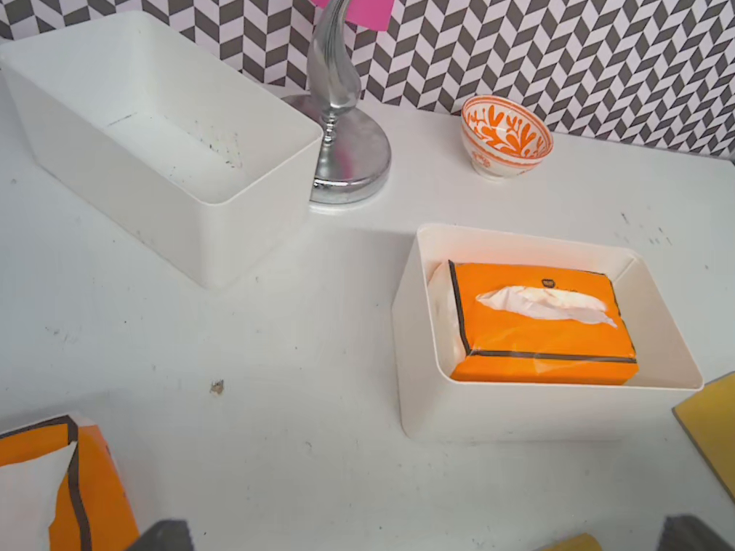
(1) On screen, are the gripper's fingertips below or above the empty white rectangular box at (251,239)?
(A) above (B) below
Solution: B
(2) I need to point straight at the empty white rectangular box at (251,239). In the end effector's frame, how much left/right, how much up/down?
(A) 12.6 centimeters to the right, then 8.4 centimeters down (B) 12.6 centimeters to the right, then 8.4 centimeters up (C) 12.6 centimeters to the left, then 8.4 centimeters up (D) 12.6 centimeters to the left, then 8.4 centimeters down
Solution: D
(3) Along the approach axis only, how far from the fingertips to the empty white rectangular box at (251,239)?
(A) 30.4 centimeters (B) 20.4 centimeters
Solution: A
